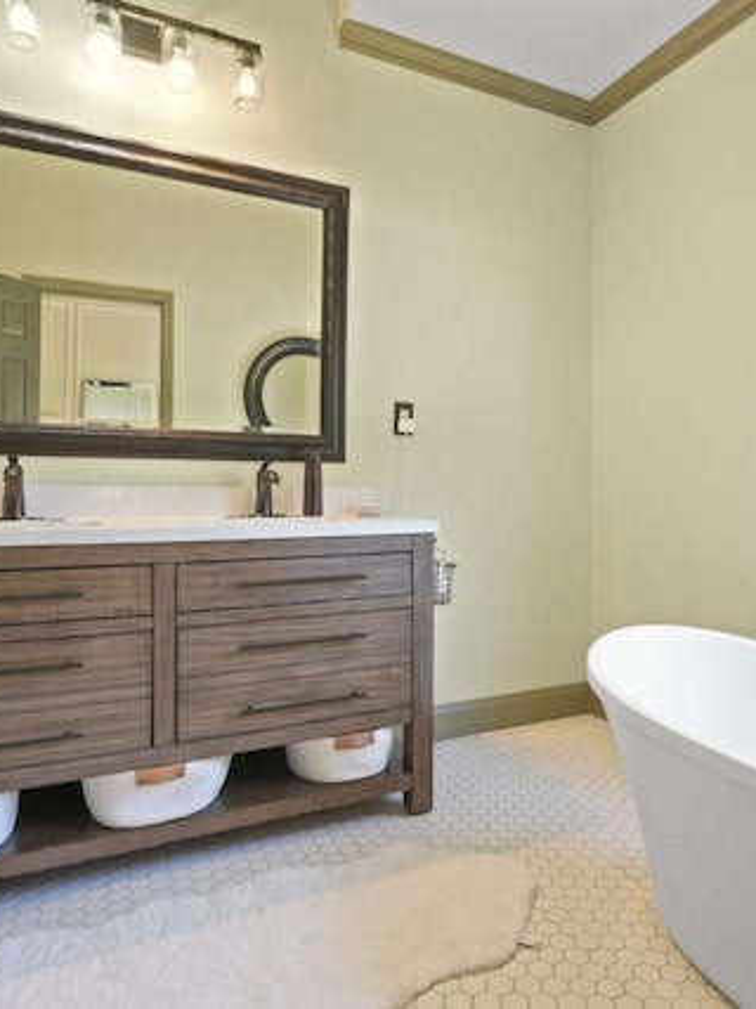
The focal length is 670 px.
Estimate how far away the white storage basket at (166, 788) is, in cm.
166.8
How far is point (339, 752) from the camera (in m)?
1.939
